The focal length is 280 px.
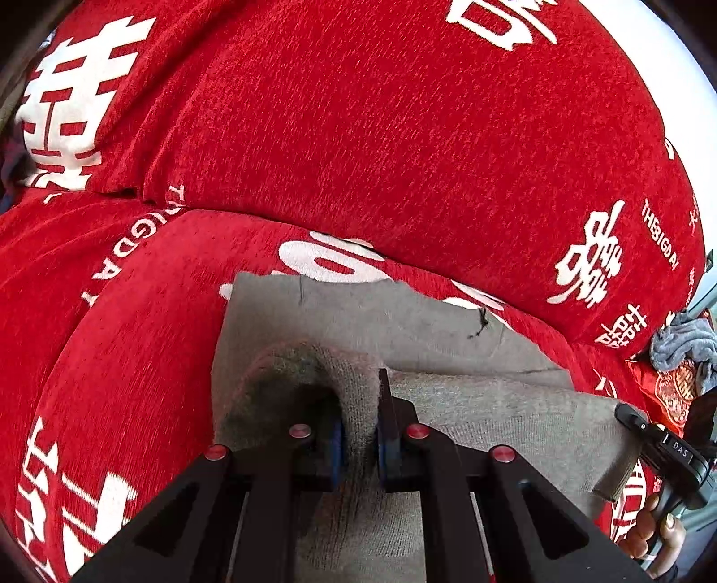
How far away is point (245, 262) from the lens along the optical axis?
259mm

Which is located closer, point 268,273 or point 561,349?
point 268,273

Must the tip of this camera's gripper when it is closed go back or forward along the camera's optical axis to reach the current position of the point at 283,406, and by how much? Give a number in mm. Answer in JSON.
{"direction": "back", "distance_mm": 24}

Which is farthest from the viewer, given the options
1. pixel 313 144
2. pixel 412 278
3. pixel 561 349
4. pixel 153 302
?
pixel 561 349

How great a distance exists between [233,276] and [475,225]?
0.851 ft

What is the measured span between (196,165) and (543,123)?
1.293ft

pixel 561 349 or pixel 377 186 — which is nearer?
pixel 377 186

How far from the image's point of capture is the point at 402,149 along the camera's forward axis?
0.232 metres

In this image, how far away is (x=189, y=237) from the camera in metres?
0.263

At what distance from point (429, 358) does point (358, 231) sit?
0.162m

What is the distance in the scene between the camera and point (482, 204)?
0.872ft

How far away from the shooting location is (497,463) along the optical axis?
0.060 meters

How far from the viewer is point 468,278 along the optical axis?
355mm

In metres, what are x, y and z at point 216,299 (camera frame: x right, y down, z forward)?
(-0.124, -0.005, 0.218)

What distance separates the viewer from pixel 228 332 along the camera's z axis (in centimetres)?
18.0

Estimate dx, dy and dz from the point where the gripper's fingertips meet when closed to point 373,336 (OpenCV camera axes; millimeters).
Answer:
(13, -7, 118)

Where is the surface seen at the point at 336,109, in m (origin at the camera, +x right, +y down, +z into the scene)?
(-0.022, -0.181, 0.209)

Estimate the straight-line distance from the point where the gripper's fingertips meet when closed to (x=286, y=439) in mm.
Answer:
62

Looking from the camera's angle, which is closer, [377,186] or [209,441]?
[209,441]

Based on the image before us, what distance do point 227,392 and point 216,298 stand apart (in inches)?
4.03

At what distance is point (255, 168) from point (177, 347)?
191 mm

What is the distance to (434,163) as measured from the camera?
0.240 meters

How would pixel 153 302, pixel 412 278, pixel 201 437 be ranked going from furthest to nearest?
pixel 412 278
pixel 153 302
pixel 201 437

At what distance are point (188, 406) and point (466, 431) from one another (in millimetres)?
186

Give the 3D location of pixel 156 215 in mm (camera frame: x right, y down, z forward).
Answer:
(-259, -114, 269)

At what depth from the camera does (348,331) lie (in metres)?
0.241

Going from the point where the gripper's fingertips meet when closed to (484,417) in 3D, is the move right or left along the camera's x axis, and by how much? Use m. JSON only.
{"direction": "right", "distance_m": 0.087}
